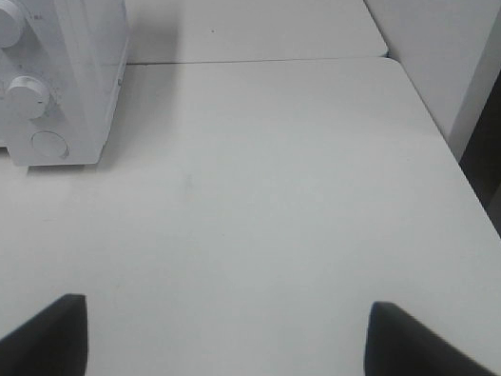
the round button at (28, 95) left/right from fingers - 18.2 centimetres left
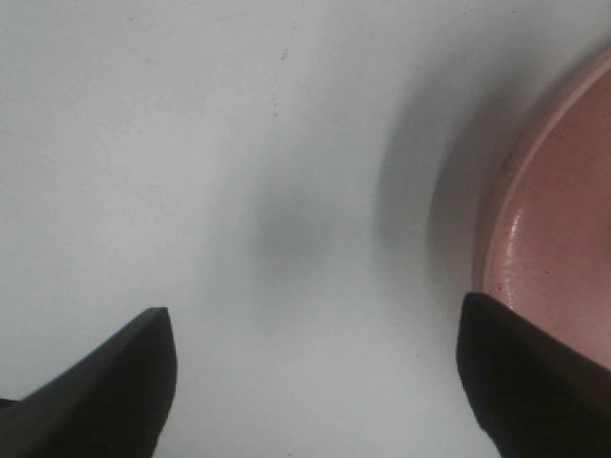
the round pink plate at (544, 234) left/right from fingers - 10.1 centimetres right
